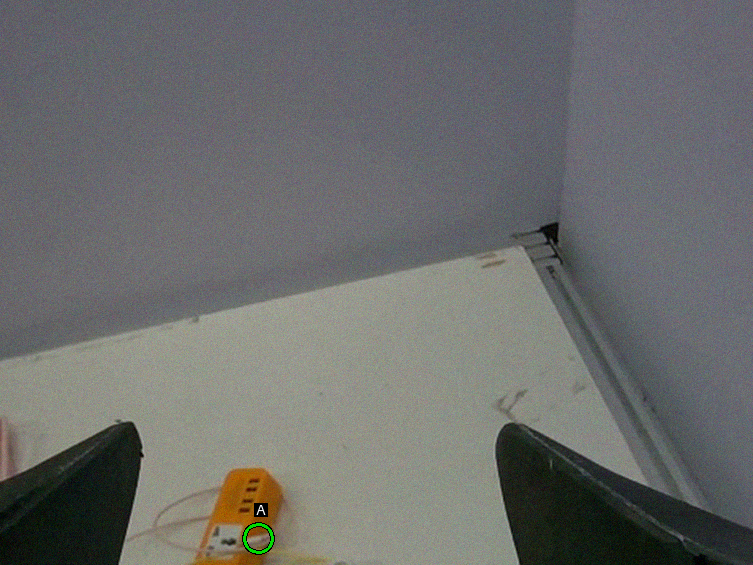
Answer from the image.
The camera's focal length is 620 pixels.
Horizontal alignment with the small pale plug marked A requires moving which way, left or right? left
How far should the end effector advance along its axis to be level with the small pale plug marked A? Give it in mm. 155
